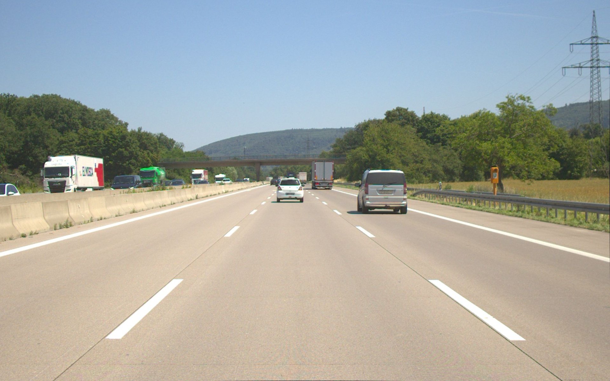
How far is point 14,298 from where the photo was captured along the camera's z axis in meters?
13.5

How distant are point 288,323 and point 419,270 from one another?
679cm

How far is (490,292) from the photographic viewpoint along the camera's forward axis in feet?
47.4

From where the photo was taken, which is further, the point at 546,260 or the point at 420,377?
the point at 546,260

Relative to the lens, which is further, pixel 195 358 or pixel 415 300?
pixel 415 300

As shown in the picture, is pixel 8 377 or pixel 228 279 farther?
pixel 228 279

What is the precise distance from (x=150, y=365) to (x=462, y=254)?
13028 millimetres

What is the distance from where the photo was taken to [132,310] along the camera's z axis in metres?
12.2

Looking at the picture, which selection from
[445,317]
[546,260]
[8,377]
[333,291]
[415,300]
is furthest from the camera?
[546,260]

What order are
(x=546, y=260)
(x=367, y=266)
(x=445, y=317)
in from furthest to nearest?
1. (x=546, y=260)
2. (x=367, y=266)
3. (x=445, y=317)

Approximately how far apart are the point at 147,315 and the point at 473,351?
3.95 m

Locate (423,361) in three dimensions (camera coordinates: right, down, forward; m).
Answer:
(1.00, 1.44, 9.04)

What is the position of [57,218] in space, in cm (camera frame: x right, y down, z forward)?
(-701, 91, 3113)

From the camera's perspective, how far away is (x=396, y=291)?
14514mm

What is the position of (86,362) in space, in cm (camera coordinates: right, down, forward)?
(-176, 142, 885)

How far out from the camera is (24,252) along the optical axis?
21.5 meters

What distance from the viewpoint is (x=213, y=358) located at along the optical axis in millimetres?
9013

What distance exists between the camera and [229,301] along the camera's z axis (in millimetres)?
13282

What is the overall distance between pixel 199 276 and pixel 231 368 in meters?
7.98

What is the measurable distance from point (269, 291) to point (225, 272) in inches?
119

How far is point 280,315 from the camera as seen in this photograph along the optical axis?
11884 millimetres

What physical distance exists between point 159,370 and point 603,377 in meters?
3.43

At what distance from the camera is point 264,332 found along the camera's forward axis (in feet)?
34.9
